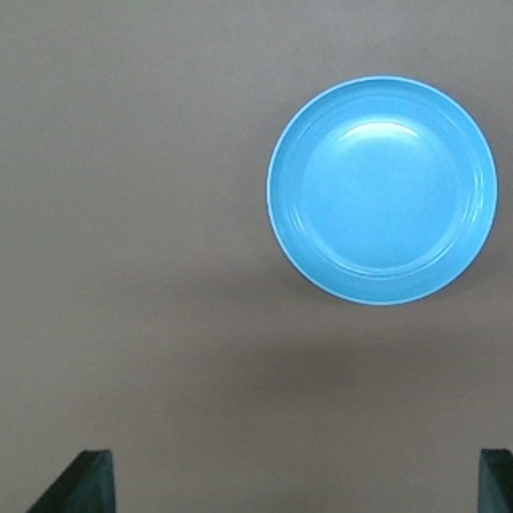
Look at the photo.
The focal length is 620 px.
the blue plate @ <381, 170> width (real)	19.6 cm
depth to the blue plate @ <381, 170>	54.9 cm
